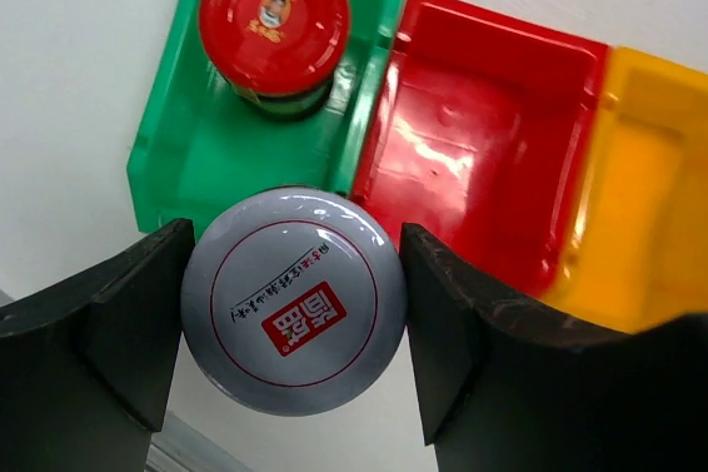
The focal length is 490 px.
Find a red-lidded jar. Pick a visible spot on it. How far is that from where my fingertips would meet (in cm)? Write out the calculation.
Where the fingertips would meet: pixel (296, 231), depth ~ 14.9 cm
Red-lidded jar: pixel (275, 5), depth ~ 20.8 cm
Ahead = object depth - fingertip depth = 20.8 - 14.9 = 5.9 cm
Right of the fingertips ~ -1.1 cm
Down from the fingertips ~ -8.9 cm
Total distance = sqrt(ahead**2 + right**2 + down**2) = sqrt(5.9**2 + (-1.1)**2 + (-8.9)**2) = 10.7 cm
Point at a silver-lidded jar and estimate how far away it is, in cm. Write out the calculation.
Pixel: (294, 296)
Opposite edges: (293, 187), (293, 415)
Apparent span = 415 - 187 = 228 px
Actual span ~ 5.9 cm
Depth = focal length * actual span / apparent span = 490 * 5.9 / 228 = 12.7 cm
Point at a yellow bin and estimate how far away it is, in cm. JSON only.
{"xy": [642, 258], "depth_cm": 34.5}
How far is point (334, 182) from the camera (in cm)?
26.9
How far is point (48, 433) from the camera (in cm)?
7.0
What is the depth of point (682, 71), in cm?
27.0
